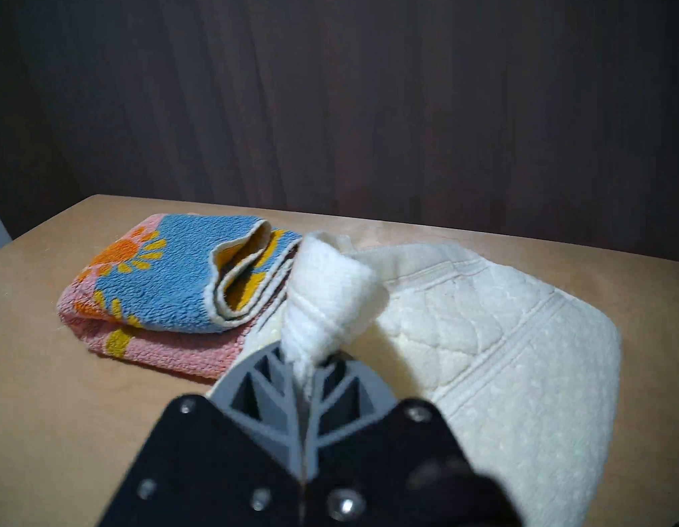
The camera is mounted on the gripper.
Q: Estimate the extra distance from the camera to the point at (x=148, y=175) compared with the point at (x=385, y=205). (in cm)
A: 40.9 cm
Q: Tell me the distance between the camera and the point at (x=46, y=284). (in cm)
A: 35.5 cm
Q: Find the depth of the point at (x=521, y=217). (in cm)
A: 82.5 cm
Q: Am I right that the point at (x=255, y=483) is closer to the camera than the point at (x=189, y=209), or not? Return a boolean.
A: true
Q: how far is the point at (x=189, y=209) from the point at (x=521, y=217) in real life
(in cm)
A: 77.8 cm
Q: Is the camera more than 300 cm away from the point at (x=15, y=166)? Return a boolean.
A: false
